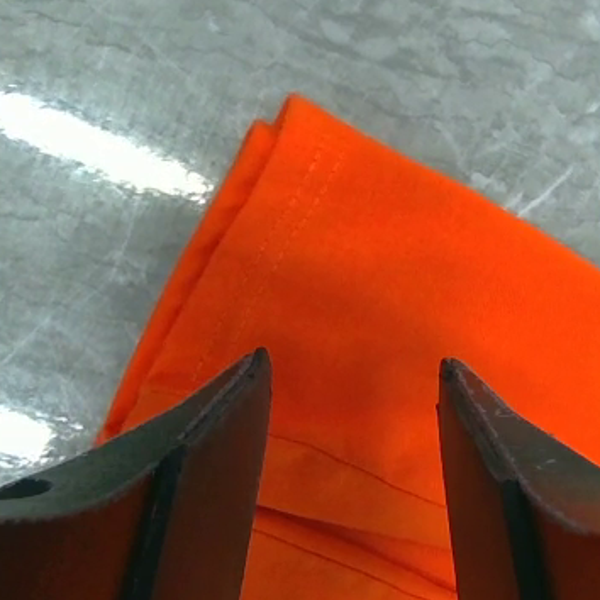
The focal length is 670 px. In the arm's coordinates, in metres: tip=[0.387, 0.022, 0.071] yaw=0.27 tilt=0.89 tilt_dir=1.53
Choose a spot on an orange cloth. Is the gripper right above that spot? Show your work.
Orange cloth: at (338, 255)
Going straight down, the gripper lands at: (296, 342)
Error right in the image ≈ 0.013 m
Error up in the image ≈ 0.027 m
Image right, in the arm's axes = (cos(yaw), sin(yaw)) = (cos(0.27), sin(0.27)) = (0.964, 0.267)
Image up, in the arm's axes = (-sin(yaw), cos(yaw)) = (-0.267, 0.964)
Move = error right × image right + error up × image up = 0.013 × (0.964, 0.267) + 0.027 × (-0.267, 0.964) = (0.005, 0.029) m
Goal = tip + move = (0.387, 0.022) + (0.005, 0.029) = (0.392, 0.051) m
Length of the move = √(0.005² + 0.029²) = 0.029 m
Lined up (within 0.02 m)? 0.029 ≥ 0.02, so no
